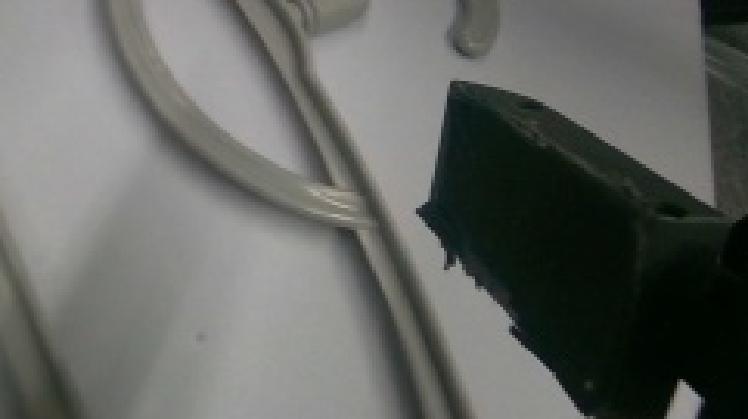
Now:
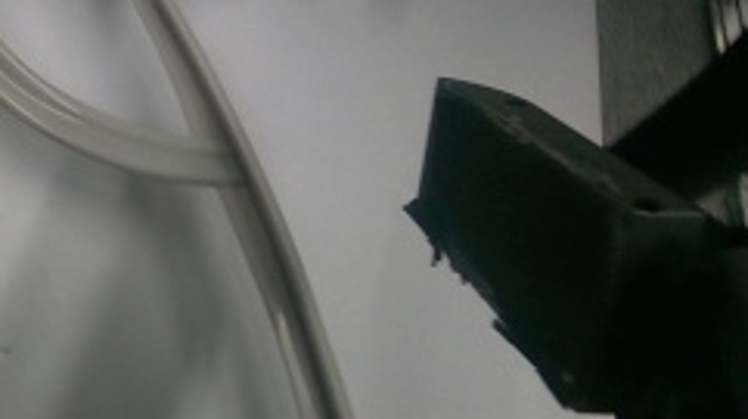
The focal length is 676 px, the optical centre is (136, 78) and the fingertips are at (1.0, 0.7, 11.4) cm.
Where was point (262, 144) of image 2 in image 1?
[391, 198]
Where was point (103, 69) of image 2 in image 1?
[269, 129]
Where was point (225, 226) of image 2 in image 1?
[367, 264]
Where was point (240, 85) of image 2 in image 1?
[377, 151]
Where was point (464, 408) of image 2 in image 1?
out of view
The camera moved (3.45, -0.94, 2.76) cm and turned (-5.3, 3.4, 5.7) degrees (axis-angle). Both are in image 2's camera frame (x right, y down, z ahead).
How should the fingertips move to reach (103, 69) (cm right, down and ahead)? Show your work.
In image 1: (269, 129)
Lens distortion: small
With the camera's turn undone = (269, 129) rotated by (5.3, -3.4, -5.7) degrees = (229, 55)
Shift in x = 229 - 103 = 126 px
Pixels from centre = 229 - 136 = 93 px
Depth = (focal length × move right - pixels from centre × move ahead) / shift = (676 × 3.45 - 93 × 2.76) / 126 = (2332.2 - 256.68) / 126 = 2075.52 / 126 = 16.5 cm
Right of the camera = (x - centre x) × depth / focal length = (103 - 136) × 16.5 / 676 = -0.8 cm
Down from the camera = (y - centre y) × depth / focal length = (69 - 78) × 16.5 / 676 = -0.2 cm
From the fingertips = (right, down, depth) - fingertips = (-0.8, -0.2, 16.5) - (1.0, 0.7, 11.4) = (-1.8, -0.9, 5.1) cm
Would the fingertips close on that exact spot? no
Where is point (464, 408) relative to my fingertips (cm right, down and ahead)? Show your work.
In image 1: out of view, so can't triangulate
Depth ≈ 14.4 cm
Right of the camera = (x - centre x) × depth / focal length = (464 - 136) × 14.4 / 676 = 7.0 cm
Down from the camera = (y - centre y) × depth / focal length = (408 - 78) × 14.4 / 676 = 7.0 cm
From the fingertips = (right, down, depth) - fingertips = (7.0, 7.0, 14.4) - (1.0, 0.7, 11.4) = (6.0, 6.3, 3.0) cm
Would the fingertips close on that exact spot? no
